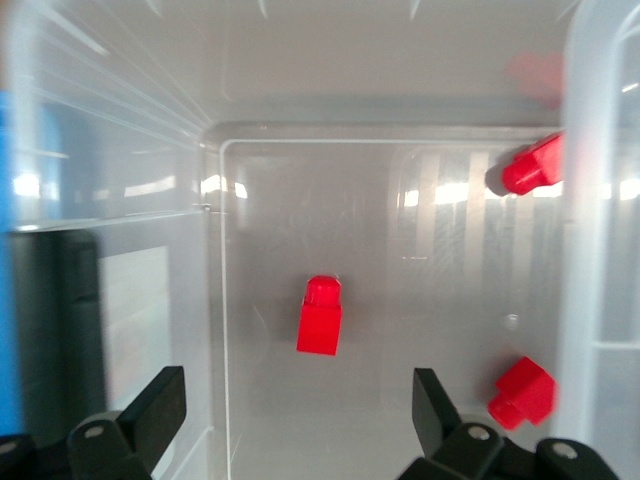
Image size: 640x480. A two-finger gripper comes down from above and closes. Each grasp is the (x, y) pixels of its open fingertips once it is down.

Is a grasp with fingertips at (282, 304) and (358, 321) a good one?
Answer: Yes

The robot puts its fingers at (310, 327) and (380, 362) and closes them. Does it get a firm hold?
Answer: No

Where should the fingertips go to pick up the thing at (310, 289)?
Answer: [[289, 303], [352, 312]]

